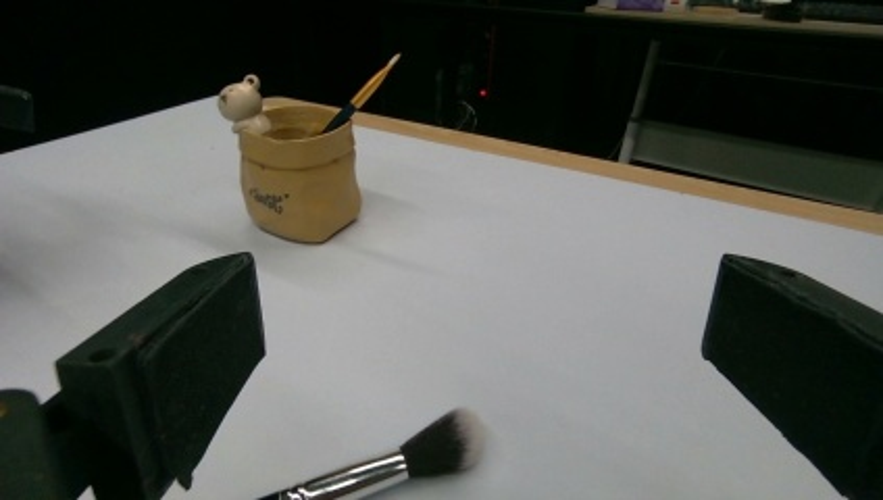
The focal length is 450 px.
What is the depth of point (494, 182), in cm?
40.5
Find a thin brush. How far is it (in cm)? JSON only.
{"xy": [442, 451], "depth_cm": 17.1}
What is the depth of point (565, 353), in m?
0.234
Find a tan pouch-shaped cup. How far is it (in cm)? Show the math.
Pixel: (303, 194)
Edges: (241, 176), (352, 171)
Span in the image = √((352 - 241)² + (176 - 171)²) = 111 px
True span ≈ 7.5 cm
Distance = focal length · true span / span in the image = 450 · 7.5 / 111 = 30.4 cm
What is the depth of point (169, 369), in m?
0.062
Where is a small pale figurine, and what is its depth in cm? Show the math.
Pixel: (240, 103)
Edges: (221, 112), (260, 103)
Span in the image = √((260 - 221)² + (112 - 103)²) = 40 px
True span ≈ 2.4 cm
Distance = focal length · true span / span in the image = 450 · 2.4 / 40 = 27.0 cm
